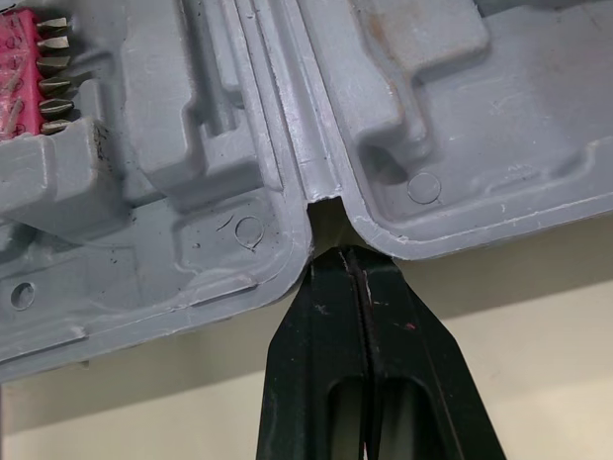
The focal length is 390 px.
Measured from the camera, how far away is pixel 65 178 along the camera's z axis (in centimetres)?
10.7

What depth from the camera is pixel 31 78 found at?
12.0 centimetres

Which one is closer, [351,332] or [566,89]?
[351,332]

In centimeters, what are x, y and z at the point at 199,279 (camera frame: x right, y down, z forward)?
(-2.7, 1.2, 9.8)

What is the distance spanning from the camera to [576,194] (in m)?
0.07

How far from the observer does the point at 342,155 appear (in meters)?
0.09

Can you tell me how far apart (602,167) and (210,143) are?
0.09 m

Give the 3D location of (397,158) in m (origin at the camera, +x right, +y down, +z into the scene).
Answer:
(0.023, -0.018, 0.098)

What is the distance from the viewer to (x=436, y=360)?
6.0 cm

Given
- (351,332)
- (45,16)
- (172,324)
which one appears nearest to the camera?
(351,332)

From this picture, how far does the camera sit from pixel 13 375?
0.09m

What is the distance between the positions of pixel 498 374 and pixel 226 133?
8.9 cm

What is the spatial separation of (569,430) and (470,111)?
78 millimetres

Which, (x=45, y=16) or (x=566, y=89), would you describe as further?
(x=45, y=16)

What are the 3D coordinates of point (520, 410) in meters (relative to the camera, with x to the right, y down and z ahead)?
(0.049, 0.041, 0.086)

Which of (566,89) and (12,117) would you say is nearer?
(566,89)

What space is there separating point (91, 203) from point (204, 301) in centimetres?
4.9

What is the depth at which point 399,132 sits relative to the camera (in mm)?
94

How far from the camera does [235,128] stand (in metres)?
0.10

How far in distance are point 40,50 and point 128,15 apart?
0.04 meters

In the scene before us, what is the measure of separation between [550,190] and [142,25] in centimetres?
11.4

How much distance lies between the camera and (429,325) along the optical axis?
6.7 cm

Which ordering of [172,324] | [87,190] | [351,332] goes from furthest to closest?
[87,190] → [172,324] → [351,332]
